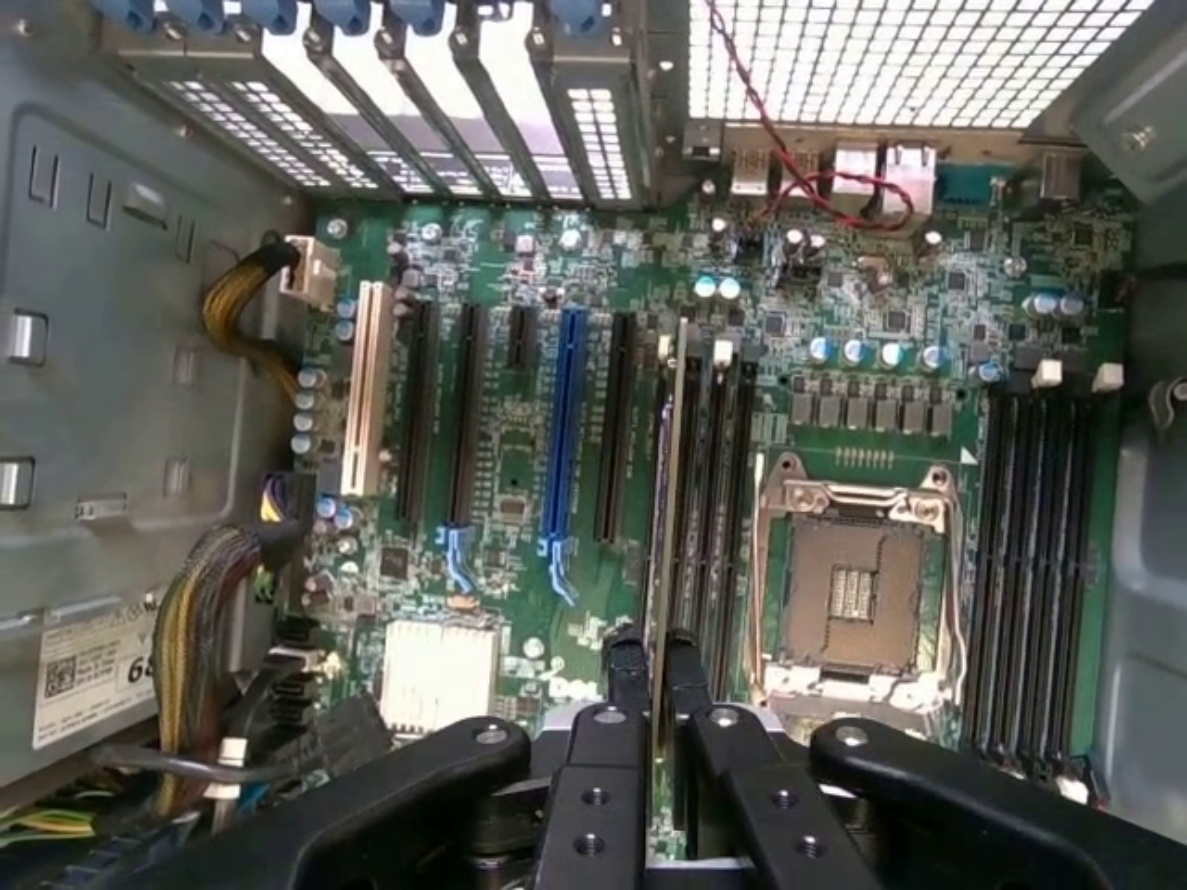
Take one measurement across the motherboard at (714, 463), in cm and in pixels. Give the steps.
Physical span ≈ 31.5 cm
Opposite edges: (293, 438), (1111, 487)
Span in pixels = √((1111 − 293)² + (487 − 438)²) = 819 px
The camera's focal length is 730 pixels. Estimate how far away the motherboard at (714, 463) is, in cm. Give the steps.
Distance from the camera = focal length × physical span / span in pixels = 730 × 31.5 / 819 = 28.1 cm
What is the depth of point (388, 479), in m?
0.30
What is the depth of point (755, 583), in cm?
27.8
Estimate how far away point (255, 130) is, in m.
0.24
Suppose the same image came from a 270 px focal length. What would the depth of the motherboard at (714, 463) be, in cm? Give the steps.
Distance from the camera = focal length × physical span / span in pixels = 270 × 31.5 / 819 = 10.4 cm
